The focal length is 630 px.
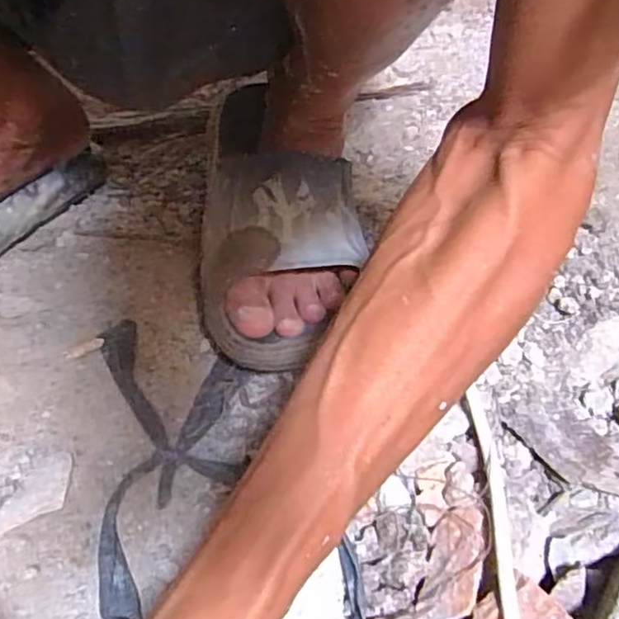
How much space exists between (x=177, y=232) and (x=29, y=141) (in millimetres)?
127

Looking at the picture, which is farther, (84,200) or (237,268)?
(84,200)

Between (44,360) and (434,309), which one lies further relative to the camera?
(44,360)

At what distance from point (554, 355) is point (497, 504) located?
138mm

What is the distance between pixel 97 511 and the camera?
39.5 centimetres

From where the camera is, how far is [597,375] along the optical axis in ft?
1.413

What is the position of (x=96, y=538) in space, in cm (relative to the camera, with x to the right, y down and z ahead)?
(-12.0, 13.2, 38.7)

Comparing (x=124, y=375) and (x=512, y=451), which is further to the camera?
(x=124, y=375)

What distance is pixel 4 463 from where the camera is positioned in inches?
16.47

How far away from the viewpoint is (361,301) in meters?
0.261

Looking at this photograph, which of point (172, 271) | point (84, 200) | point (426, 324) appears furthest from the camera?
point (84, 200)

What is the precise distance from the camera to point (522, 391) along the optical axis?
1.407ft

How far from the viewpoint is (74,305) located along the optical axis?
50.4 cm

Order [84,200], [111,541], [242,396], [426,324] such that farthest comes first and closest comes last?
[84,200] → [242,396] → [111,541] → [426,324]

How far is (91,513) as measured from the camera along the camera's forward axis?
0.394 m

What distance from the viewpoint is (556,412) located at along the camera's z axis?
41.6 cm

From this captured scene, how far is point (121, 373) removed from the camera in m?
0.453

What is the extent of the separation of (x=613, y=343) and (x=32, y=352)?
416 mm

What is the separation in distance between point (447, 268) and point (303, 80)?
0.204 meters

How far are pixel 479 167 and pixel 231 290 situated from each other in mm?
226

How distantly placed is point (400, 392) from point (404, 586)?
0.169 m

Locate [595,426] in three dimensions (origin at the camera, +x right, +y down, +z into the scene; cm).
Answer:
(19.7, 8.0, 41.0)

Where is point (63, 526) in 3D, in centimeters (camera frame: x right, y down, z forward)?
(-13.9, 12.6, 39.0)
